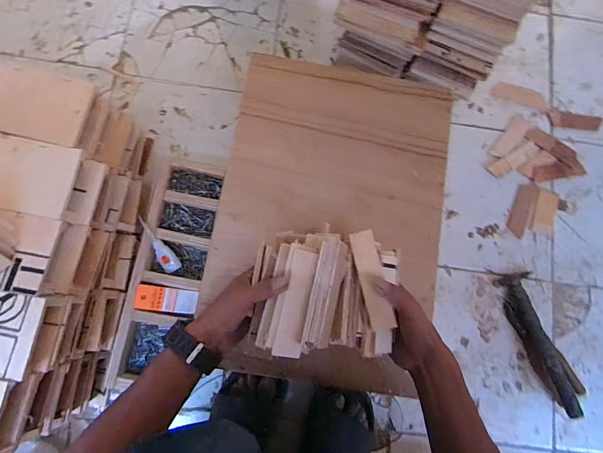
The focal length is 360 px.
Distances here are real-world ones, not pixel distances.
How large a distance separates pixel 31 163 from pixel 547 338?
84.7cm

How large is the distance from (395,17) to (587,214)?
55.6 centimetres

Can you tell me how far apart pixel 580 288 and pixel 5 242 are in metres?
0.935

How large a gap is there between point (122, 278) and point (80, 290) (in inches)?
4.52

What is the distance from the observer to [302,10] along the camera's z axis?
76.9 cm

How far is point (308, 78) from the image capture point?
615 mm

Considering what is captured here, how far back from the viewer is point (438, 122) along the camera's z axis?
1.951 ft

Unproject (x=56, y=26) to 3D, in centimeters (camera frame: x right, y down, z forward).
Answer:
(-49.1, -40.2, 72.1)

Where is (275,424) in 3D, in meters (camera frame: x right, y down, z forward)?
(-0.044, 0.334, 0.606)

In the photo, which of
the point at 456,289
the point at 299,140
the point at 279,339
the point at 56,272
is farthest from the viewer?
the point at 456,289

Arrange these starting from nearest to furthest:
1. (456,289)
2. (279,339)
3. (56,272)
1. (279,339)
2. (56,272)
3. (456,289)

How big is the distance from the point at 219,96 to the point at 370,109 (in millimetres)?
313

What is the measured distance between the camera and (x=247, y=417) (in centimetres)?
60.0

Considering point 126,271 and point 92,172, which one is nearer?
point 92,172

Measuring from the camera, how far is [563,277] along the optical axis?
27.56 inches

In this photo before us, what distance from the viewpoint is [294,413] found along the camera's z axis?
0.612 meters

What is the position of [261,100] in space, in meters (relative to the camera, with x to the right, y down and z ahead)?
(-0.066, -0.205, 0.586)

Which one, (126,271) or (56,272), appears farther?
(126,271)

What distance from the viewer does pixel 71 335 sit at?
1.615 feet

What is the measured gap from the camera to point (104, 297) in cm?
55.9

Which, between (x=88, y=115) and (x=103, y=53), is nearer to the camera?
(x=88, y=115)

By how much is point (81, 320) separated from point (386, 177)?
508 millimetres

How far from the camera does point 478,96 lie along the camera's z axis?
0.768 m
